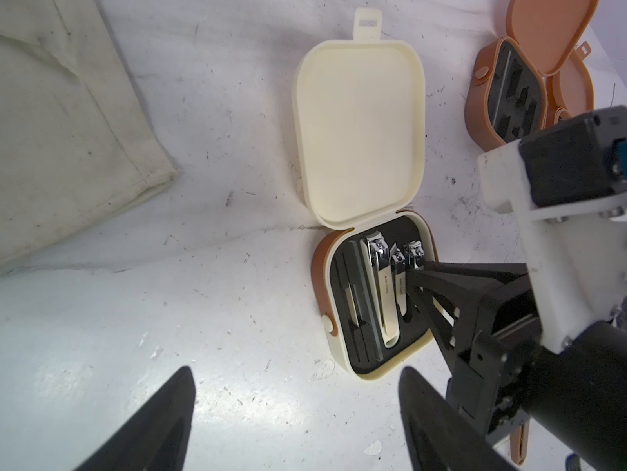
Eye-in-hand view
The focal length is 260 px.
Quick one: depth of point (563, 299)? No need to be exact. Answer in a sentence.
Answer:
The camera is separated from point (563, 299) by 12 cm.
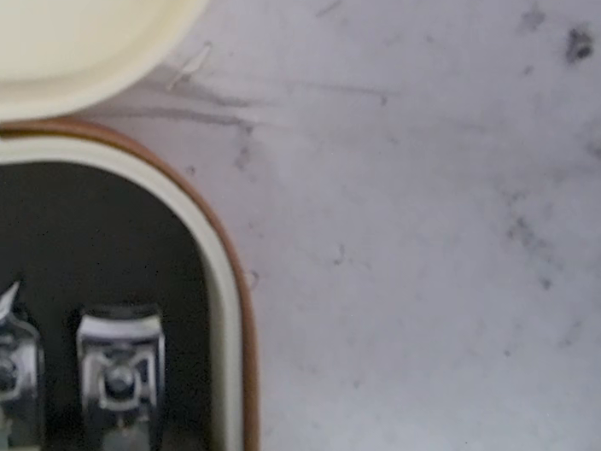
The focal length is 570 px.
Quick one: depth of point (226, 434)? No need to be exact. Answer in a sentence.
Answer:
The camera is separated from point (226, 434) by 9 cm.
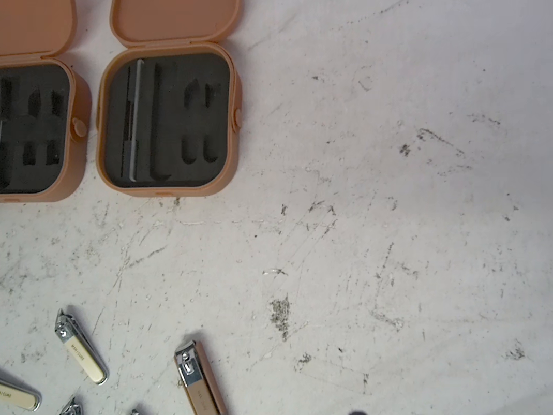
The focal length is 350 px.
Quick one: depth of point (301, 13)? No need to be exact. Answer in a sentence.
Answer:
The camera is separated from point (301, 13) by 28 cm.
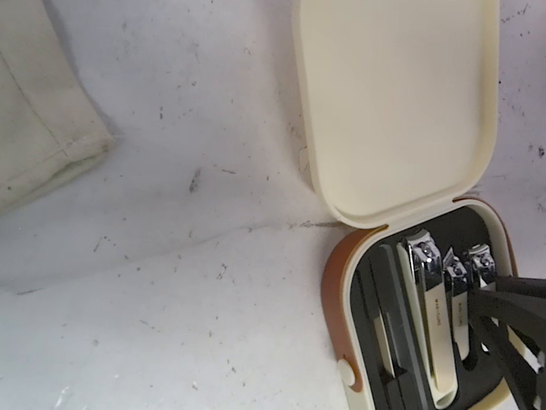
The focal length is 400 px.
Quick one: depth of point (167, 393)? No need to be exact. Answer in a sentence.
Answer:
The camera is separated from point (167, 393) by 16 cm.
